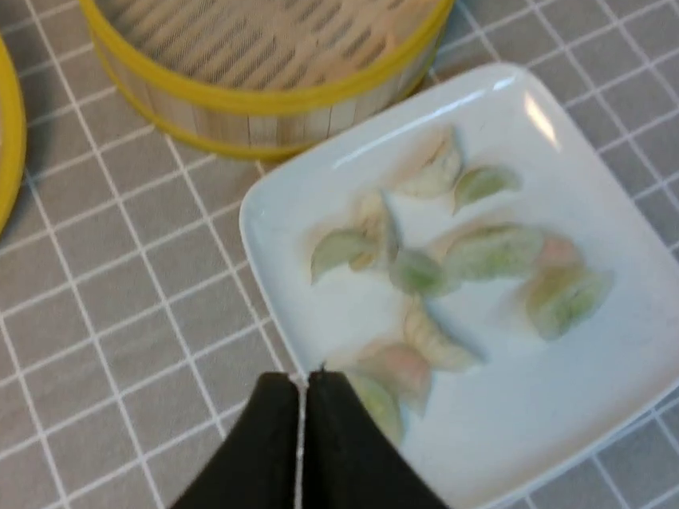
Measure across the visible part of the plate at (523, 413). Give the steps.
Actual size ≈ 23.9 cm
Edge pixels: (351, 129), (589, 452)
Apparent size = √((589 - 351)² + (452 - 129)²) = 401 px
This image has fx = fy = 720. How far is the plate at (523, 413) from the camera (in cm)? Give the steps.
Distance = focal length × actual size / apparent size = 720 × 23.9 / 401 = 42.9 cm
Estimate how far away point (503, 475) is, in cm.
40.8
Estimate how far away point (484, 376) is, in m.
0.427
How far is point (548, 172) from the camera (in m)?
0.477
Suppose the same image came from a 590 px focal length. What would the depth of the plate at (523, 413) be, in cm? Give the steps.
Distance = focal length × actual size / apparent size = 590 × 23.9 / 401 = 35.2 cm
